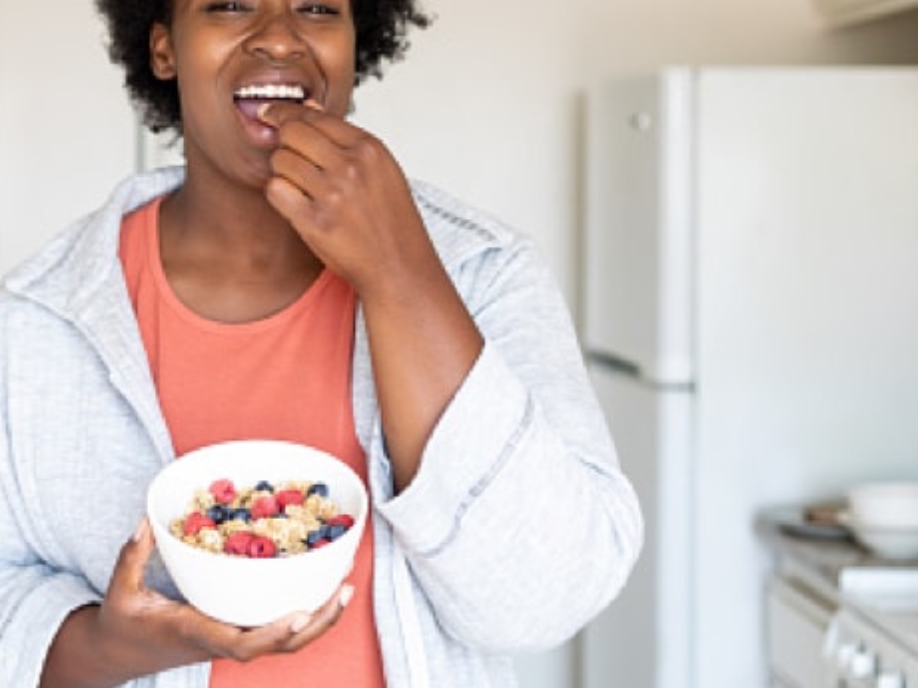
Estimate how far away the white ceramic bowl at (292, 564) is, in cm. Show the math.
Edge pixels: (146, 514), (368, 514)
Real size ≈ 14.0 cm
Apparent size = 368 - 146 = 222 px
Focal length ≈ 1630 px
Depth = focal length × real size / apparent size = 1630 × 14.0 / 222 = 102.8 cm
